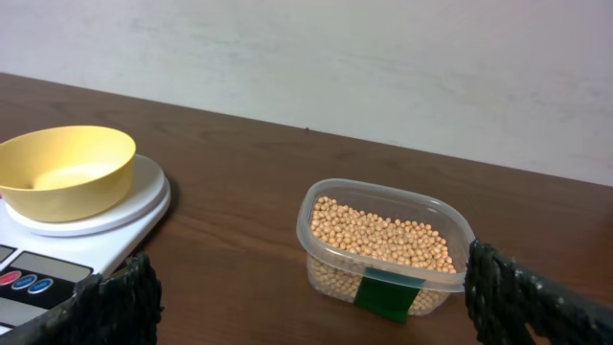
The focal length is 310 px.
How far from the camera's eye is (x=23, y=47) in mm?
635

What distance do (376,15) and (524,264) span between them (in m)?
0.42

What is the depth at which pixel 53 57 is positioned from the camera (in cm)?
63.5

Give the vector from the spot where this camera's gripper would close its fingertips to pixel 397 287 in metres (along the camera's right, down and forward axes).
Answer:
(0.076, 0.060, 0.156)

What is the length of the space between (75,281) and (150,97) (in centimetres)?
48.1

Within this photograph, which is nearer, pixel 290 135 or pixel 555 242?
pixel 555 242

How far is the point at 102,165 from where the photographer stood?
334 mm

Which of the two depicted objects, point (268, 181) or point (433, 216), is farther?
point (268, 181)

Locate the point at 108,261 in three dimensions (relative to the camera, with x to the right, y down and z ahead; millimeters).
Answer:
(-169, 78, 268)

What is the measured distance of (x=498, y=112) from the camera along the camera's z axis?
55.1 cm

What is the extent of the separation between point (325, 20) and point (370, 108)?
174 millimetres

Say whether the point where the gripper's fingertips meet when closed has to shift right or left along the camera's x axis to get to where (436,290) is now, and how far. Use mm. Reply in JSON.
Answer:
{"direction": "right", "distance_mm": 102}

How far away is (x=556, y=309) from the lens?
0.06m

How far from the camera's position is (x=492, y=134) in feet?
1.87

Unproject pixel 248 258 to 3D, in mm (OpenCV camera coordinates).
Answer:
(-56, 90, 320)

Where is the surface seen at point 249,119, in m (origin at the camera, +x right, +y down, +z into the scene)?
(-0.109, -0.104, 0.631)

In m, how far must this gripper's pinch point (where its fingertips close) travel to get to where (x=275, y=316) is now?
0.20

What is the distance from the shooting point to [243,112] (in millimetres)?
626

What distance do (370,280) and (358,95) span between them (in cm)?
39.8

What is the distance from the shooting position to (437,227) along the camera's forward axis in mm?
319

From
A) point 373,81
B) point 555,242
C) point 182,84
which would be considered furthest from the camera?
point 182,84

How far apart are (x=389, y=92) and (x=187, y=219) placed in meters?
0.41

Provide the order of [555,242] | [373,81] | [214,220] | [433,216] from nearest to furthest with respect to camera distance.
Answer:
[433,216] → [214,220] → [555,242] → [373,81]

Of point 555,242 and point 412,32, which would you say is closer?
point 555,242

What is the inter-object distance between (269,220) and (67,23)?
585mm

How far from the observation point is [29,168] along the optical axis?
0.994 ft

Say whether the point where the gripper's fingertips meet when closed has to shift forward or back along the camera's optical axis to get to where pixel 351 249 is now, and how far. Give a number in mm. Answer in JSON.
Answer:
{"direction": "forward", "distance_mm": 174}
